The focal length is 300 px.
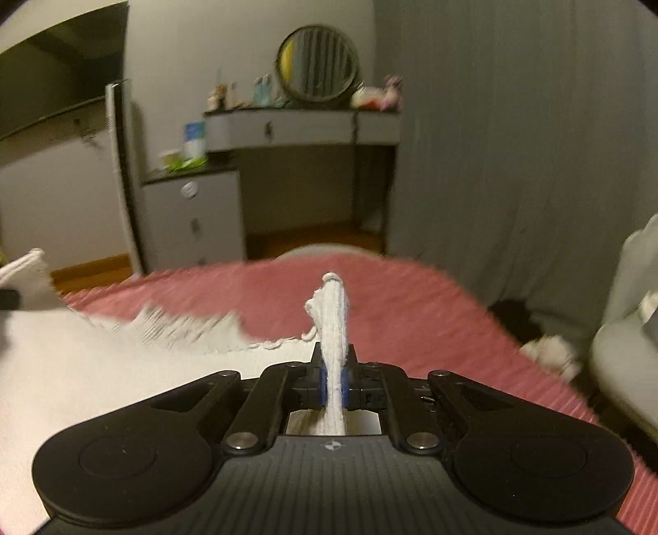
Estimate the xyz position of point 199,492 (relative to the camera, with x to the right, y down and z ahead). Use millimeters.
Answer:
(-22, 37, 39)

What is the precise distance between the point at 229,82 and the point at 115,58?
2.103ft

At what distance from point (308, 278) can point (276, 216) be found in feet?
4.40

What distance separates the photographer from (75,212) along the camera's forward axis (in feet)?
4.00

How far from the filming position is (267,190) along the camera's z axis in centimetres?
155.4

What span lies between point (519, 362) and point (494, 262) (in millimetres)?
804

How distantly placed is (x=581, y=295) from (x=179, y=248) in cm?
145.3

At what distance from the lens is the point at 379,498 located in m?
0.04

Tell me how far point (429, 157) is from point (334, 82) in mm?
695

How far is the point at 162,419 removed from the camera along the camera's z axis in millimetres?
57

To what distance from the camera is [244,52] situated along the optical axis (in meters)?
1.16

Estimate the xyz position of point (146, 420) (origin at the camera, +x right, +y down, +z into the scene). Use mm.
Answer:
(-43, 33, 56)

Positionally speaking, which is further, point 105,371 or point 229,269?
point 229,269

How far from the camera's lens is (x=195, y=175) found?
1055 mm

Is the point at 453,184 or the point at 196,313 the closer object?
the point at 196,313

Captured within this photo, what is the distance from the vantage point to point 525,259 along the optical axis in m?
0.85

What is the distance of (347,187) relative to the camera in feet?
5.67

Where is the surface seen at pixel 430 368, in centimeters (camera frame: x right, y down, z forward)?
(8.5, 7.9, 24.6)

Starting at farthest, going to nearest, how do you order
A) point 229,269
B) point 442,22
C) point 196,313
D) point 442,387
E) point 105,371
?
point 442,22, point 229,269, point 196,313, point 105,371, point 442,387

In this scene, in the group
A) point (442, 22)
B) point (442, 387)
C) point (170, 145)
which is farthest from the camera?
point (170, 145)

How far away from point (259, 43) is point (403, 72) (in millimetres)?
714

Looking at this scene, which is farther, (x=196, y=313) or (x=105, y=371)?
(x=196, y=313)

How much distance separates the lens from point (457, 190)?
1054mm
